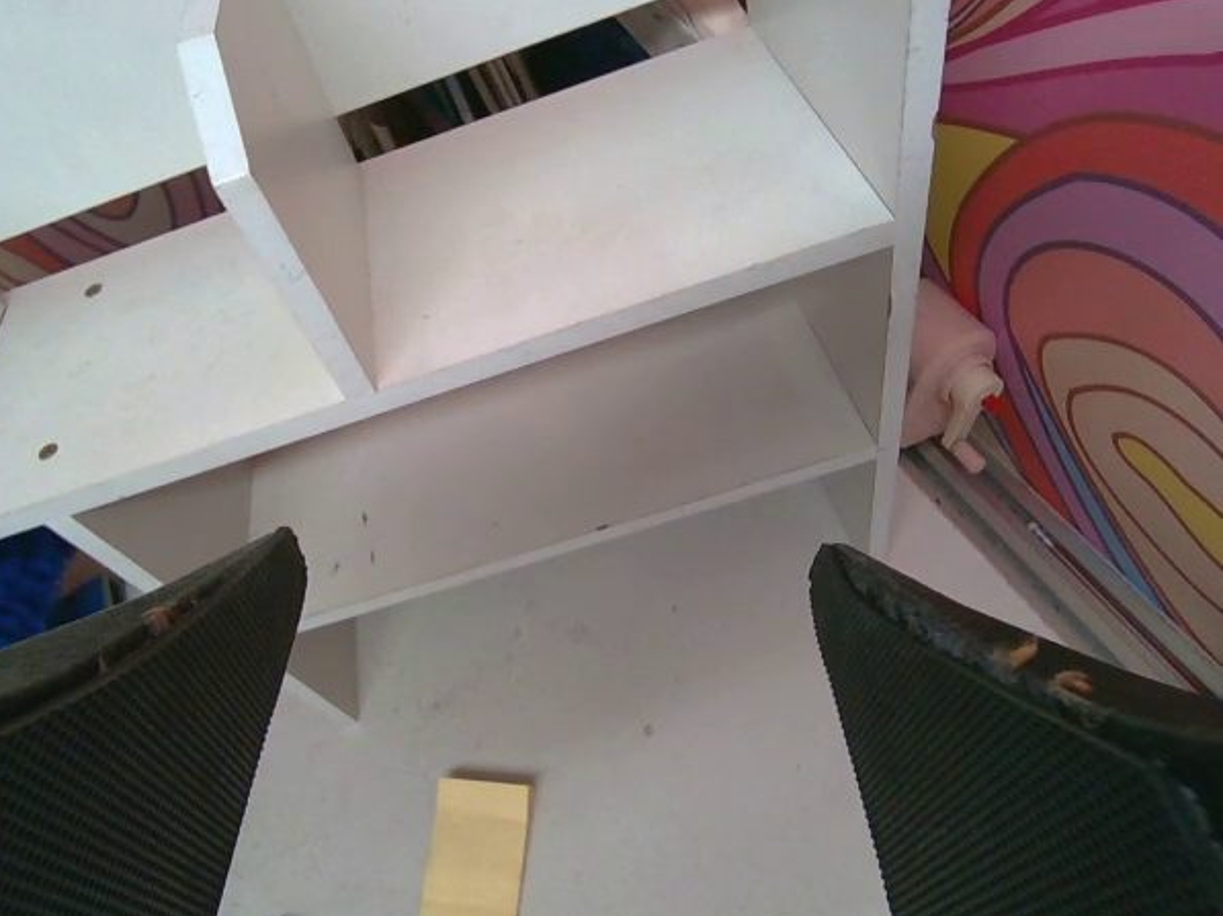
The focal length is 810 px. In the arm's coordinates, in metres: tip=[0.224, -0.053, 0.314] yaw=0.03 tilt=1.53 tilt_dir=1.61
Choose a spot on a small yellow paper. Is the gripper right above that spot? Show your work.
Small yellow paper: pixel (478, 841)
Going straight down, the gripper lands at: (730, 876)
Gap right in the picture ≈ -0.126 m
Gap up in the picture ≈ 0.020 m
Picture right, in the arm's axes = (cos(yaw), sin(yaw)) = (cos(0.03), sin(0.03)) = (1.000, 0.030)
Picture up, in the arm's axes = (-sin(yaw), cos(yaw)) = (-0.030, 1.000)
Move = gap right × picture right + gap up × picture up = -0.126 × (1.000, 0.030) + 0.020 × (-0.030, 1.000) = (-0.127, 0.016) m
New position = tip + move = (0.224, -0.053) + (-0.127, 0.016) = (0.097, -0.037) m
Distance to move = √((-0.127)² + 0.016²) = 0.128 m
Lined up (within 0.02 m)? 0.128 ≥ 0.02, so no
